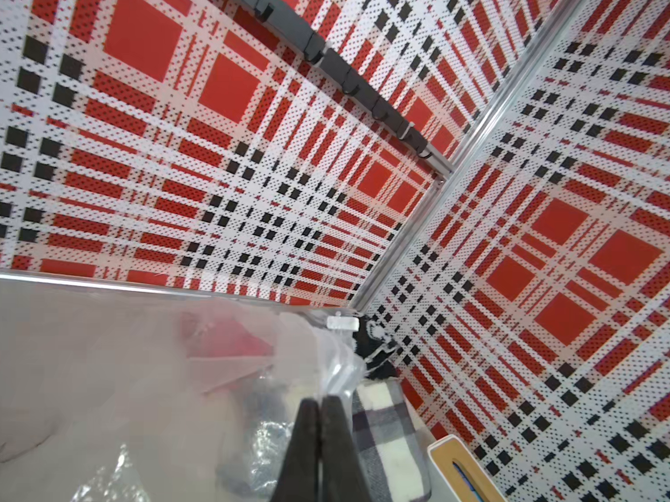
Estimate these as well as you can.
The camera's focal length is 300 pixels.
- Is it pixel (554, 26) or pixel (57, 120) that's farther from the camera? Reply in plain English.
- Between pixel (554, 26) and pixel (57, 120), the object deeper in the scene is pixel (554, 26).
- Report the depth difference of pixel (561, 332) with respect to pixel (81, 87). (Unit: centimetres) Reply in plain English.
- With pixel (81, 87) set to zero depth, pixel (561, 332) sits at 26.9 cm.
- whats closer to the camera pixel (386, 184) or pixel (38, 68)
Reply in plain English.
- Checking pixel (386, 184) against pixel (38, 68), the one with less depth is pixel (38, 68).
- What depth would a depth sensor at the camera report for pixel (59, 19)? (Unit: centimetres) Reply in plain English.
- The z-distance from the camera to pixel (59, 19) is 29.8 cm.
